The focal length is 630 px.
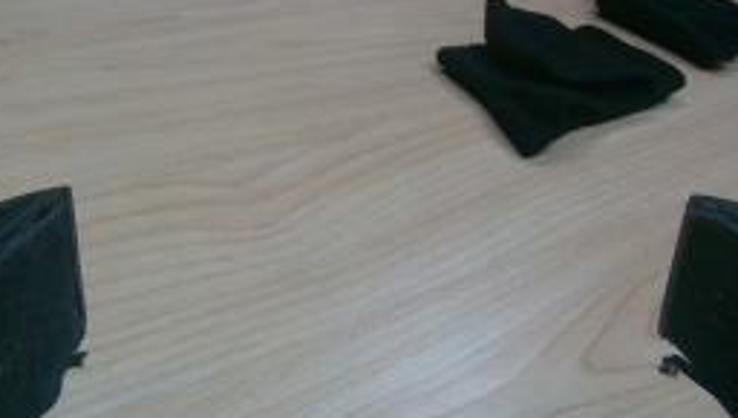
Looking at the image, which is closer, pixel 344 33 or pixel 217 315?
pixel 217 315

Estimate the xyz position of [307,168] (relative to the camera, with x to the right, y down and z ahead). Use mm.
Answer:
(-25, -16, 240)

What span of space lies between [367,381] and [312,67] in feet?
0.622

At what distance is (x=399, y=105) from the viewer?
292 mm

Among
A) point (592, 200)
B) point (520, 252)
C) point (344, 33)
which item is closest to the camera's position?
point (520, 252)

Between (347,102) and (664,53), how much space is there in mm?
217

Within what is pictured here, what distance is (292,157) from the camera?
246 mm

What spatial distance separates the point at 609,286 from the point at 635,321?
0.015 meters

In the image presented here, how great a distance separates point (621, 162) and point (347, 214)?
13.0 centimetres

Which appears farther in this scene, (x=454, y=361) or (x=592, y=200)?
(x=592, y=200)

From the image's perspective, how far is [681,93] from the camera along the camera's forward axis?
1.135 feet

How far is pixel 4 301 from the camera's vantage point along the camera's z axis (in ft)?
0.223

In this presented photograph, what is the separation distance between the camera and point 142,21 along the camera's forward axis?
335 millimetres

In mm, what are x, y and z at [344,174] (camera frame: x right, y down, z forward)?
(-10, -13, 241)

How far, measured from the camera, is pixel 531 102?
285 millimetres

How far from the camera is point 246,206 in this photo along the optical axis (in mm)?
217

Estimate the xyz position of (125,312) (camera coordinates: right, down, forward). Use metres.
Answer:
(-0.069, 0.029, 0.171)

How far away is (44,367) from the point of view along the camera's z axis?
3.04 inches

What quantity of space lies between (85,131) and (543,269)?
18.0cm

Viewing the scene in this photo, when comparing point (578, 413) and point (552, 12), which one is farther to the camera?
point (552, 12)

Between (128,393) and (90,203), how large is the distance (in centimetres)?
8.1

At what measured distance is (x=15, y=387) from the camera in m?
0.071

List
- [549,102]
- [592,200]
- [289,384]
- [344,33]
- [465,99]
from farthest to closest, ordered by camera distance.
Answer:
1. [344,33]
2. [465,99]
3. [549,102]
4. [592,200]
5. [289,384]
